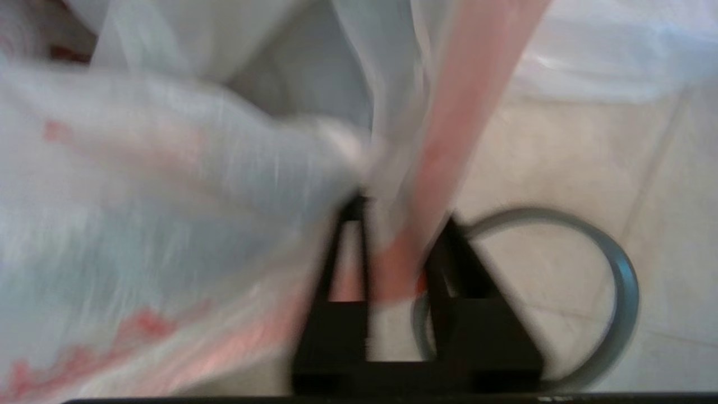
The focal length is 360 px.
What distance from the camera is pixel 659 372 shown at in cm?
44.3

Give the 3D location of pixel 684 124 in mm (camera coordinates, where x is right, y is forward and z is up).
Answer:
(335, 367, 82)

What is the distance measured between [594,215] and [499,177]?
11.7 centimetres

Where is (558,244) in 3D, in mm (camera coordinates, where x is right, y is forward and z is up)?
(224, 402, -46)

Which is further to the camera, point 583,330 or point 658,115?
point 583,330

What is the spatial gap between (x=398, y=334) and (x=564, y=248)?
21.3cm

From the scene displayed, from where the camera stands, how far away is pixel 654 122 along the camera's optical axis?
0.365m

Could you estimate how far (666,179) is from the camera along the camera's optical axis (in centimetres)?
38.2

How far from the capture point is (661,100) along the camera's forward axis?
0.358m

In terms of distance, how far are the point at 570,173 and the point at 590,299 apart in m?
0.159

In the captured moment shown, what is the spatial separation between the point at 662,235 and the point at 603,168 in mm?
112

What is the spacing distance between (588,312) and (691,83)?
0.264 m

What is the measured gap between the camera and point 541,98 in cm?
35.8

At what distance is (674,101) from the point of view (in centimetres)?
36.0

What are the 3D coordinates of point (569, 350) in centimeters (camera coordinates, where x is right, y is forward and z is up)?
(25.8, 43.9, -18.1)

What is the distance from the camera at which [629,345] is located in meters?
0.433

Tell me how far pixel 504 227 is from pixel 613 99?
0.543 feet

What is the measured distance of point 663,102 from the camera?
0.359 m

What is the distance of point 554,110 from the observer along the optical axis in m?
0.361
